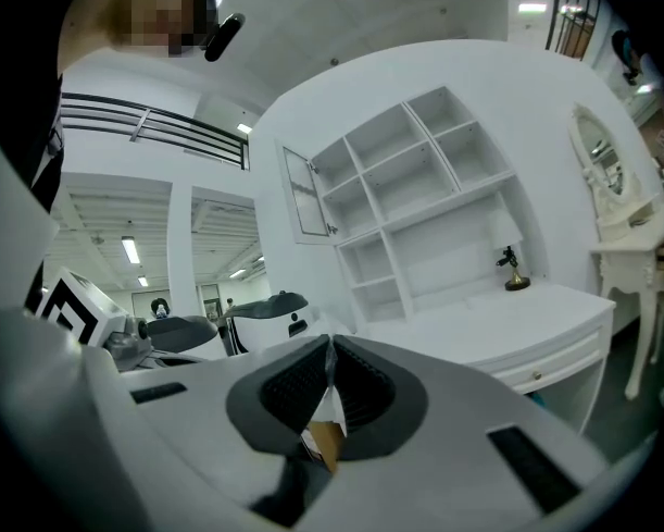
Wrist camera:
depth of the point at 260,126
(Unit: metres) 1.96
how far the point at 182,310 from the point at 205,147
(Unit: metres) 2.38
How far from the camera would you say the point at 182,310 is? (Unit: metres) 1.03
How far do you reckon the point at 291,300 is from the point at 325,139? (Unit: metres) 1.42
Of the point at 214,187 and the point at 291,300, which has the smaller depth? point at 291,300
